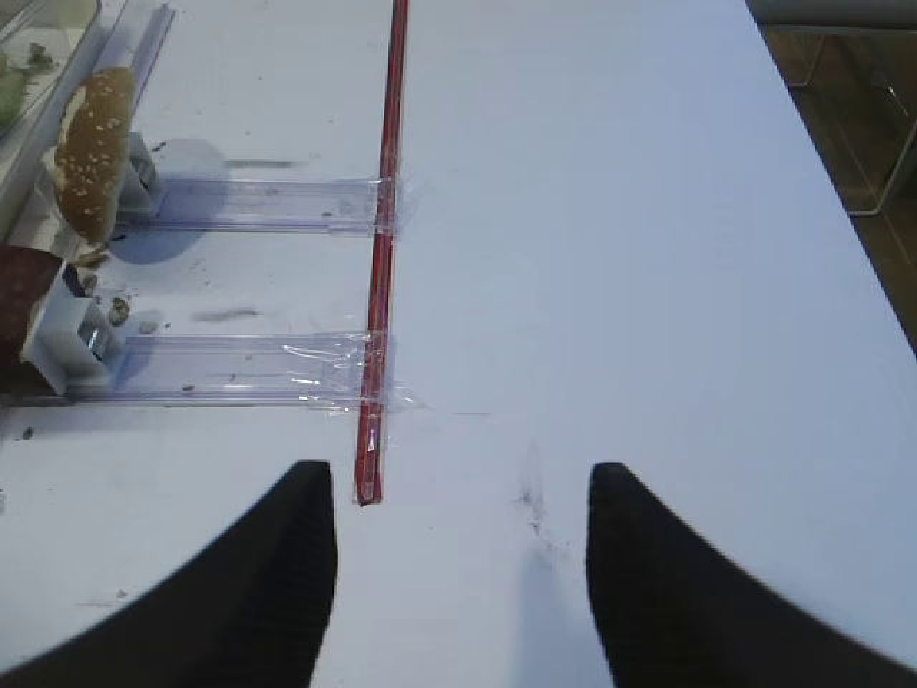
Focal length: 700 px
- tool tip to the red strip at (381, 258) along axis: 10.4 inches
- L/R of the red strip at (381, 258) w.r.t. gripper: left
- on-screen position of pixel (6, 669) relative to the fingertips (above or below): below
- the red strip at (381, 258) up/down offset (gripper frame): 1.3 inches down
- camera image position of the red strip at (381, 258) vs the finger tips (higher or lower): higher
